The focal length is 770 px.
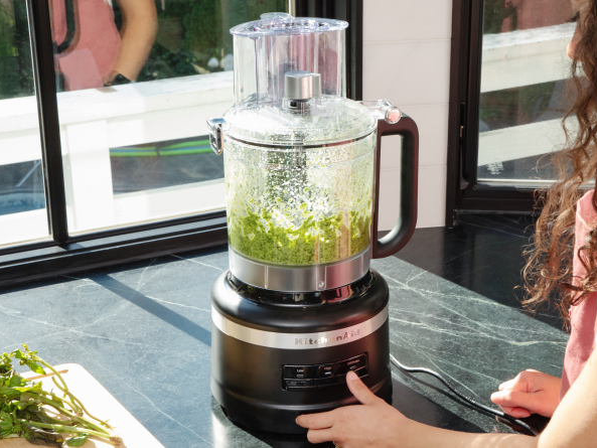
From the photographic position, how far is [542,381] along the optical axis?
1085 millimetres

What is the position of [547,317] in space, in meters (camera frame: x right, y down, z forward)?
(0.45, 0.17, 1.36)

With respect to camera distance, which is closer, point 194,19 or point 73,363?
point 73,363

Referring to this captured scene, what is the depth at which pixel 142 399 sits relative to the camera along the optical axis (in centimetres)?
114

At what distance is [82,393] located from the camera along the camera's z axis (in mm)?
1055

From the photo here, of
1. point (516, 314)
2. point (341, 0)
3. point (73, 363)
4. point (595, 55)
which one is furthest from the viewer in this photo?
point (341, 0)

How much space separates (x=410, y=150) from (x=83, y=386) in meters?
0.55

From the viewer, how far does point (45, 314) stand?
141cm

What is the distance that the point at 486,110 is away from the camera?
6.05ft

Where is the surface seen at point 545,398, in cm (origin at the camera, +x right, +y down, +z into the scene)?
(35, 25, 107)

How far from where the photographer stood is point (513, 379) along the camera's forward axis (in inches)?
43.9

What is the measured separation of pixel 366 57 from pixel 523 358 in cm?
77

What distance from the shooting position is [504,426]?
1062 mm

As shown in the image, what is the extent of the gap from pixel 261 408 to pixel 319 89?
1.39 feet

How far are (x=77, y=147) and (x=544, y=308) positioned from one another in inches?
40.4

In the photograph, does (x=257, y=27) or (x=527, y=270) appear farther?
(x=527, y=270)

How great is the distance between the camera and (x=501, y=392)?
1.09 metres

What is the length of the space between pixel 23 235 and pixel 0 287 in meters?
0.16

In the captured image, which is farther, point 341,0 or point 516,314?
point 341,0

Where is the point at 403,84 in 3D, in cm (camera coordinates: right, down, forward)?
(23, -31, 171)

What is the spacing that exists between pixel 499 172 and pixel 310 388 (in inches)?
42.8

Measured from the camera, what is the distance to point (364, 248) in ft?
3.41

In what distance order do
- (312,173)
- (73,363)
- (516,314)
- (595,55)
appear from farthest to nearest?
(516,314), (73,363), (312,173), (595,55)
